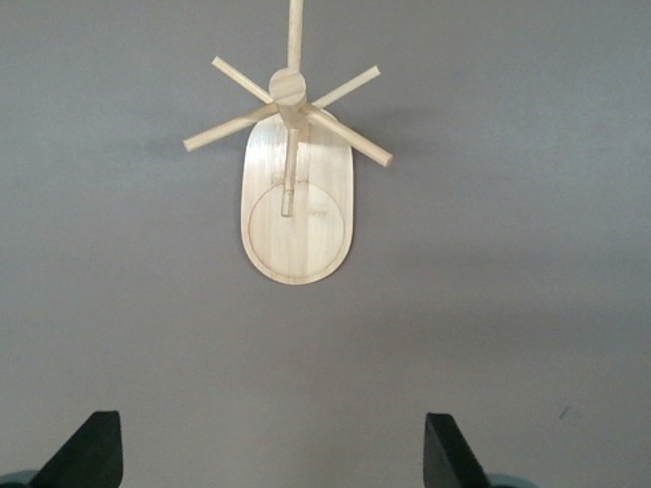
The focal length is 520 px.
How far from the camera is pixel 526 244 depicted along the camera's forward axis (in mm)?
656

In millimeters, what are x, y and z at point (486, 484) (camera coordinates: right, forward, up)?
(37, 118, -55)

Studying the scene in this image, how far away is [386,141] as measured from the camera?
0.638 m

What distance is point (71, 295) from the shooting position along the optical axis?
651mm

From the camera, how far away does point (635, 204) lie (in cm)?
65.4

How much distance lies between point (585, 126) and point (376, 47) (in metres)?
0.274

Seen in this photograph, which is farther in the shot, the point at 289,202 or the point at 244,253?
the point at 244,253

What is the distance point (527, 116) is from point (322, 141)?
25.3cm

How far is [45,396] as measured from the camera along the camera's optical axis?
2.184 ft

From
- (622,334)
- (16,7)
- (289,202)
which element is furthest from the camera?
(622,334)

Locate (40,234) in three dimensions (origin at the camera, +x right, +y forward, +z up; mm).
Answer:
(-363, 640, 12)

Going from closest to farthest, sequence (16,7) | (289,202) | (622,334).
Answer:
(289,202) < (16,7) < (622,334)

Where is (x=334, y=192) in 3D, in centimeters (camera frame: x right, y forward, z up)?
(1.1, 63.4, 6.3)

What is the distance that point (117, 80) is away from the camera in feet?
2.039

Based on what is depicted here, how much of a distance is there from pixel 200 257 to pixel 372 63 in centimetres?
32.0

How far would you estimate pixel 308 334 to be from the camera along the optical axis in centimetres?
66.4

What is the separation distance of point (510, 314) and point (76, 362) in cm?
56.7

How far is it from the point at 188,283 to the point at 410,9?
17.05 inches

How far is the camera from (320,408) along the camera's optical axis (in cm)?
67.6

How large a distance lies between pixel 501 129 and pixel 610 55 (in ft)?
0.512

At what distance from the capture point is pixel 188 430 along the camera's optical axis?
676 mm

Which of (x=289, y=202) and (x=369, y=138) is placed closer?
(x=289, y=202)
